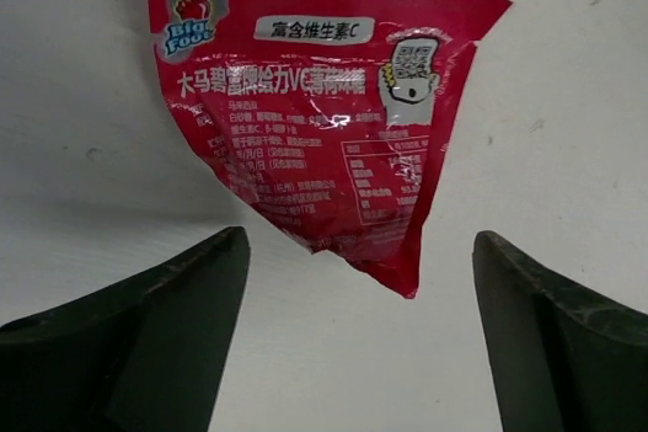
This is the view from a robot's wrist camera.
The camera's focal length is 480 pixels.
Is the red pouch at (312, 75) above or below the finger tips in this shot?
above
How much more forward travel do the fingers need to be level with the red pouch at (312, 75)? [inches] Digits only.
0.9
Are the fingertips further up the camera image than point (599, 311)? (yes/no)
yes
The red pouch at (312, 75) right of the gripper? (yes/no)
no
